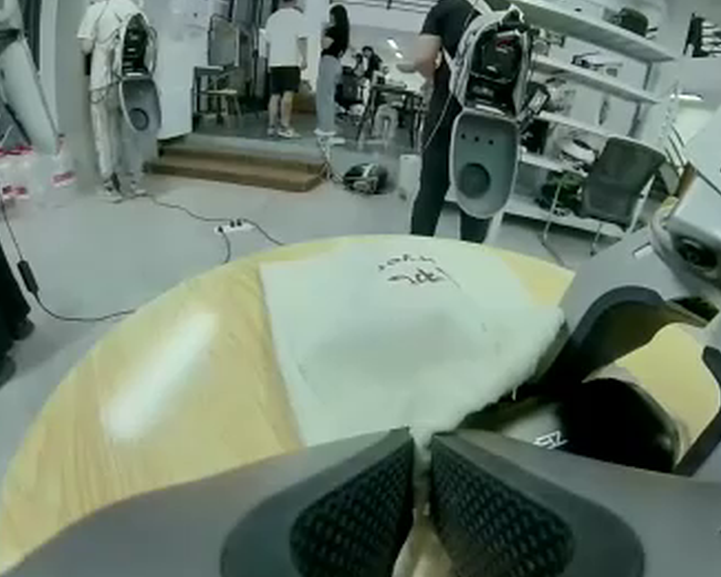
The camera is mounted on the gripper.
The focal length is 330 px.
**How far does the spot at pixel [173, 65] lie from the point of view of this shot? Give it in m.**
3.026 meters

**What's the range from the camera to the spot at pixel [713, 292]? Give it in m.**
0.086 meters

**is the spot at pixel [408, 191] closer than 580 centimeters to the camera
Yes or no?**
yes

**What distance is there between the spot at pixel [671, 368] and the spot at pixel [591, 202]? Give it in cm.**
232.6 centimeters

